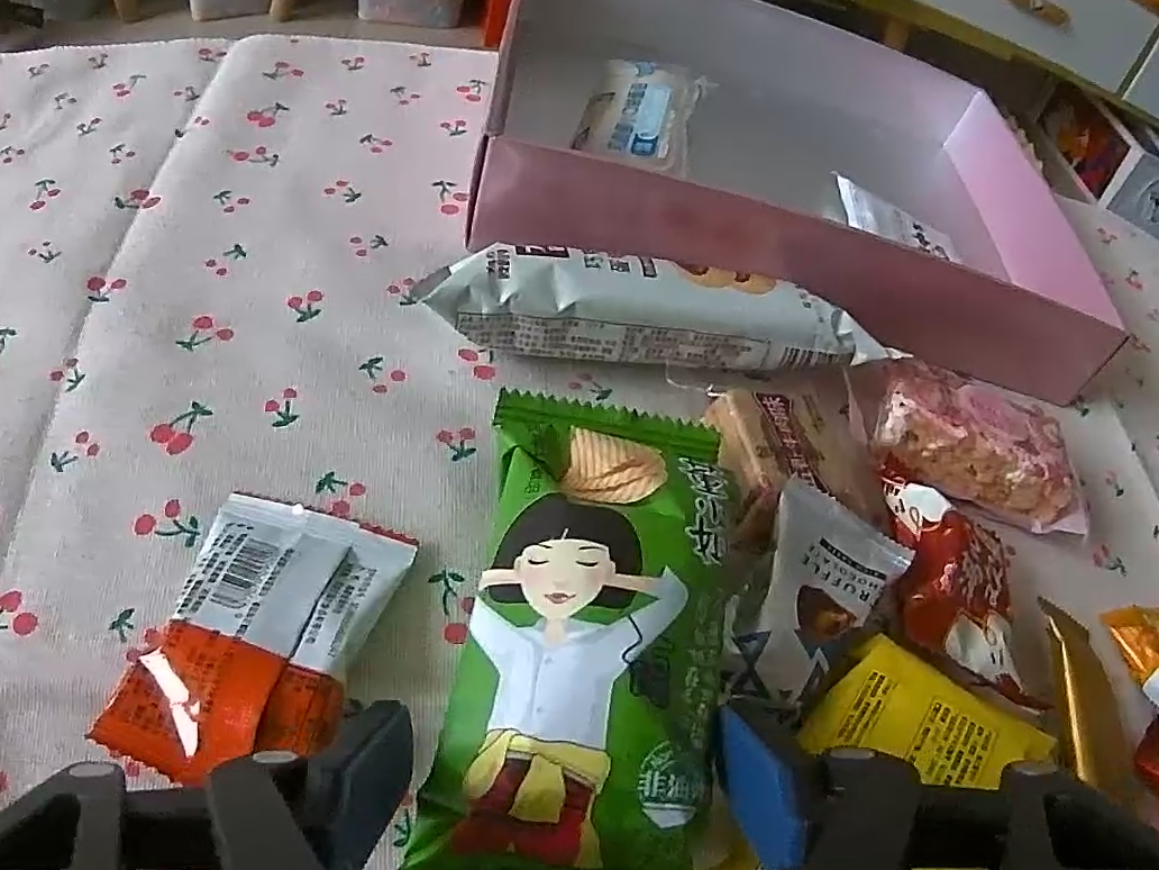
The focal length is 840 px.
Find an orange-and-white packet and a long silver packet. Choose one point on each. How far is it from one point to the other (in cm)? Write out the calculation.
Orange-and-white packet: pixel (263, 636), depth ≈ 16.4 cm
Long silver packet: pixel (639, 316), depth ≈ 21.9 cm
Gap in the image plane ≈ 11.4 cm
Depth gap = 21.9 − 16.4 = 5.5 cm
Straight-line distance = √(gap in the image plane² + depth gap²) = √(11.4² + 5.5²) = 12.7 cm
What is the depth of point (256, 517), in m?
0.19
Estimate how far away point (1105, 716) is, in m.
0.20
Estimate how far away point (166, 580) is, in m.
0.18
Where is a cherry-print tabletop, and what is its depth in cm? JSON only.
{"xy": [10, 299], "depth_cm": 21.3}
